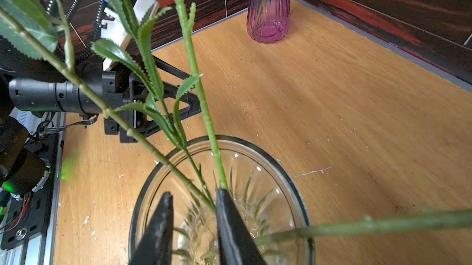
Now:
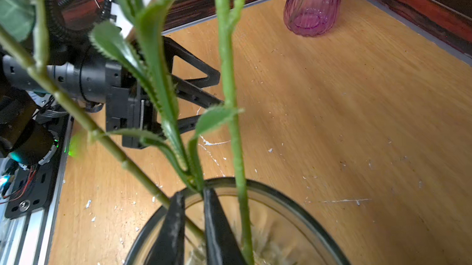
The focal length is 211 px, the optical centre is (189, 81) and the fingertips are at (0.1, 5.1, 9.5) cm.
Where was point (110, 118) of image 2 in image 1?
[108, 120]
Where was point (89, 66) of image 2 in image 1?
[86, 81]
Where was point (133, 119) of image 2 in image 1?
[128, 119]
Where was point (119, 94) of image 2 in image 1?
[114, 99]
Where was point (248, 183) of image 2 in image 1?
[217, 138]
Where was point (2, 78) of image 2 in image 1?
[8, 101]
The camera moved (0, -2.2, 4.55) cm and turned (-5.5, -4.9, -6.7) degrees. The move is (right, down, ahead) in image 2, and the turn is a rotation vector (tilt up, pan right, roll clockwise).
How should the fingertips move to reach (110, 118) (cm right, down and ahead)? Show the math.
In image 1: (108, 120)
Lens distortion: small
Without the rotation = (108, 120) rotated by (5.5, 4.9, 6.7) degrees = (126, 90)
Shift in y = 90 − 118 = -28 px
Pixels from centre = 90 − 81 = 9 px
Depth = (focal length × move down − pixels from centre × move ahead) / shift = (211 × (-2.2) − 9 × 4.55) / (-28) = (-464.2 − 40.95) / (-28) = -505.15 / (-28) = 18.0 cm
Right of the camera ≈ -6.7 cm
Down from the camera ≈ 2.9 cm
Offset = (right, down, depth) − fingertips = (-6.7, 2.9, 18.0) − (0.1, 5.1, 9.5) = (-6.8, -2.2, 8.5) cm
Would closing now pinch that exact spot? no
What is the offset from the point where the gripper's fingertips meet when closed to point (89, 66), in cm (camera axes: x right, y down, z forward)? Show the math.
In image 1: (86, 81)
Lens distortion: small
Without the rotation = (86, 81) rotated by (5.5, 4.9, 6.7) degrees = (109, 50)
Shift in x = 109 − 89 = 20 px
Pixels from centre = 109 − 189 = -80 px
Depth = (focal length × move right − pixels from centre × move ahead) / shift = (211 × 0 − (-80) × 4.55) / 20 = (0 − (-364)) / 20 = 364 / 20 = 18.2 cm
Right of the camera = (x − centre x) × depth / focal length = (89 − 189) × 18.2 / 211 = -8.6 cm
Down from the camera = (y − centre y) × depth / focal length = (66 − 81) × 18.2 / 211 = -1.3 cm
Offset = (right, down, depth) − fingertips = (-8.6, -1.3, 18.2) − (0.1, 5.1, 9.5) = (-8.7, -6.4, 8.7) cm
Would closing now pinch that exact spot? no
